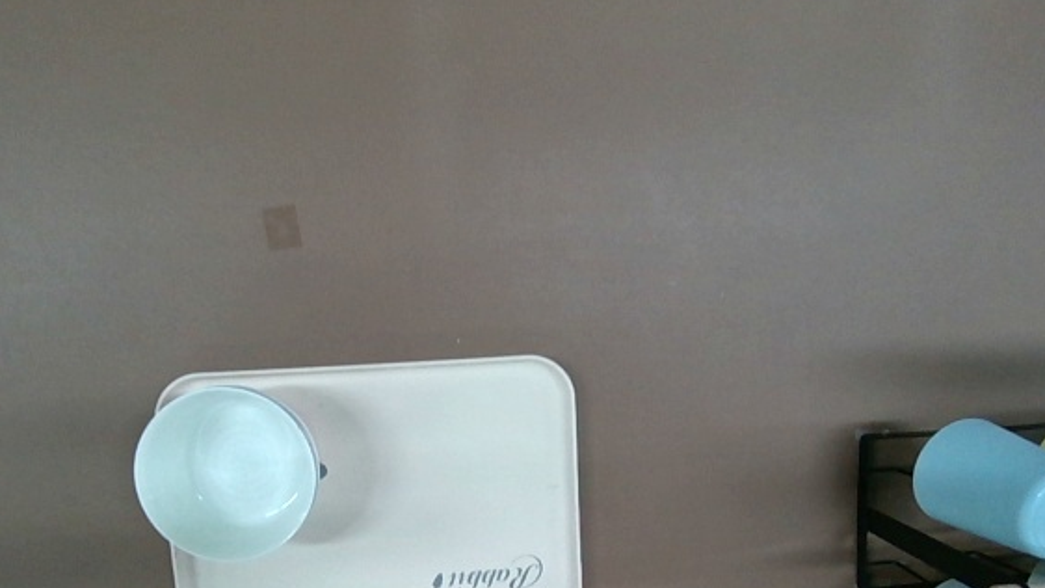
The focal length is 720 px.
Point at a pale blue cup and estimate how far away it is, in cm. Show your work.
Position in the image: (984, 481)
Opposite edges: (991, 540), (1027, 442)
Size in pixels = √((1027 − 991)² + (540 − 442)²) = 104 px
Actual size ≈ 6.4 cm
Distance = focal length × actual size ÷ size in pixels = 720 × 6.4 ÷ 104 = 44.3 cm
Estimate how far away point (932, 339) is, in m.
0.563
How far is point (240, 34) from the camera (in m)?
0.498
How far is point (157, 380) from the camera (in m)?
0.527
